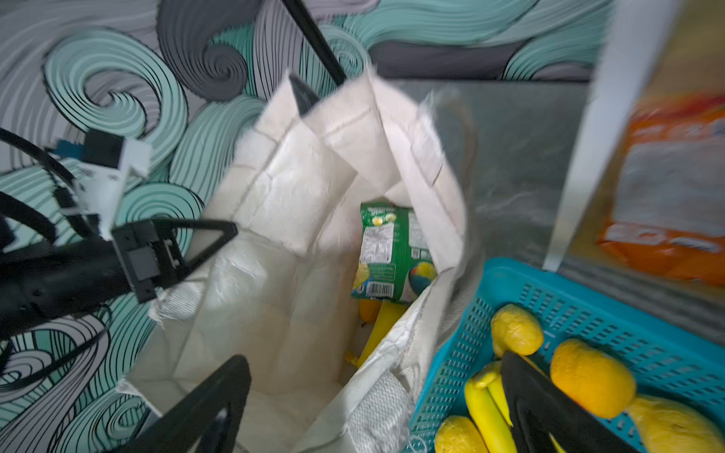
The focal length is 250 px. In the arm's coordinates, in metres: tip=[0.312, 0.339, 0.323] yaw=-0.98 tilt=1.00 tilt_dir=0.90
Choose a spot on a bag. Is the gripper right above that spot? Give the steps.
Bag: at (265, 304)
Spot straight below the gripper: (424, 364)
Gap right in the image ≈ -0.214 m
Gap up in the image ≈ 0.063 m
Image right, in the arm's axes = (cos(yaw), sin(yaw)) = (cos(-0.98), sin(-0.98)) = (0.557, -0.830)
Image up, in the arm's axes = (-sin(yaw), cos(yaw)) = (0.830, 0.557)
Move = gap right * image right + gap up * image up = -0.214 * (0.557, -0.830) + 0.063 * (0.830, 0.557) = (-0.067, 0.213) m
Goal = tip + move = (0.312, 0.339) + (-0.067, 0.213) = (0.245, 0.552) m
Length of the move = sqrt((-0.067)^2 + 0.213^2) = 0.223 m
Lined up (within 0.02 m)? 0.223 >= 0.02, so no
